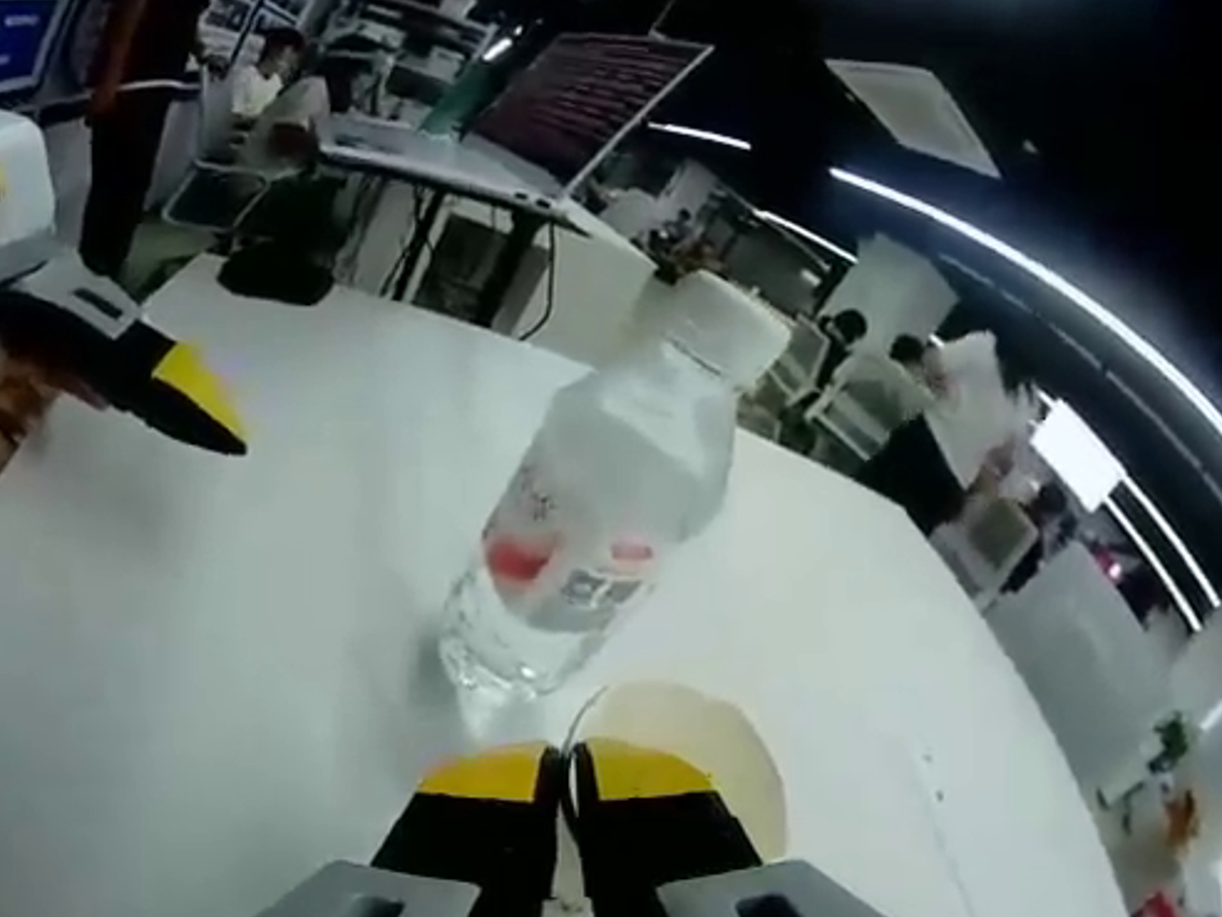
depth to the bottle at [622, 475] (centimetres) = 13.8
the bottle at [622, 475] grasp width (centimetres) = 5.3
